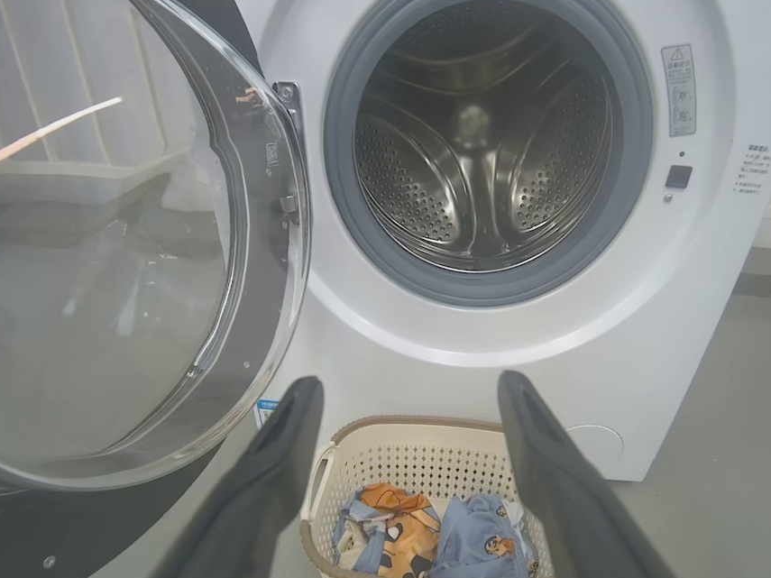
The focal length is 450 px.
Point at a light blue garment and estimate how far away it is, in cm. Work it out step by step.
Location: (477, 527)
Edges: (440, 539), (523, 539)
Apparent span = 523 - 440 = 83 px
True span ≈ 10.0 cm
Distance = focal length · true span / apparent span = 450 · 10.0 / 83 = 54.2 cm
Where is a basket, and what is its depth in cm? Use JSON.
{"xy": [436, 455], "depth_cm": 61.4}
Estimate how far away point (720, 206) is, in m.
0.442
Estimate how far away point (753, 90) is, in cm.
38.8
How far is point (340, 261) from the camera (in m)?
0.519
